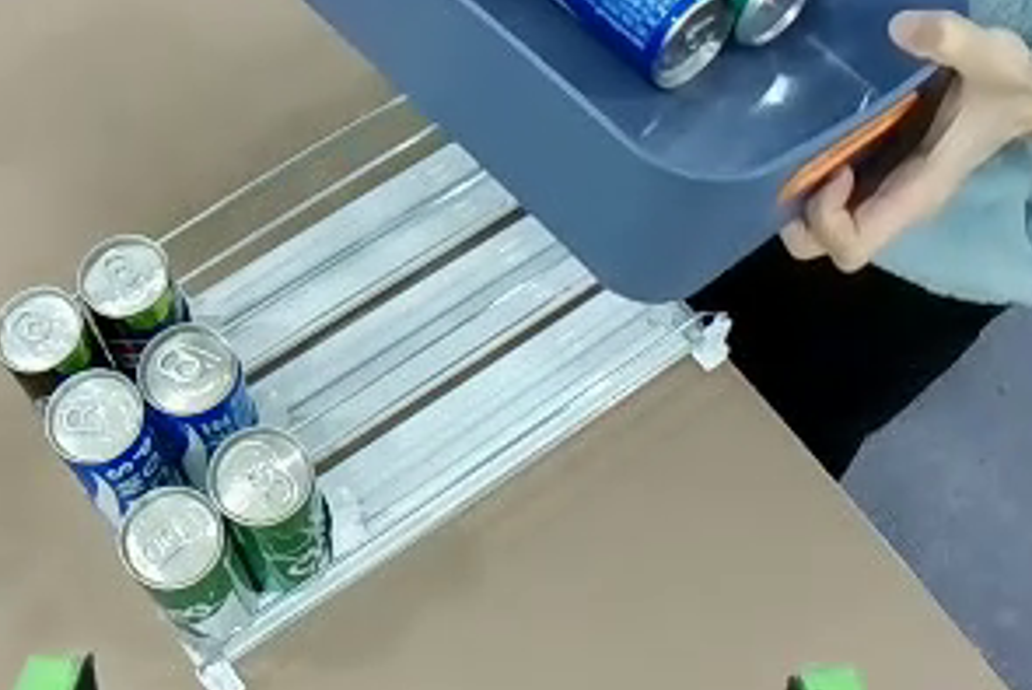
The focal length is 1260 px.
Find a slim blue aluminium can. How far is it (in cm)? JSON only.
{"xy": [190, 366], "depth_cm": 63.3}
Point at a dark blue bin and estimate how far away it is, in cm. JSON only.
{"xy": [655, 187], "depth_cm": 46.9}
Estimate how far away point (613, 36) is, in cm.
54.2
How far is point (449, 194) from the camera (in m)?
0.84
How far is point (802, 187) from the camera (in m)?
0.49
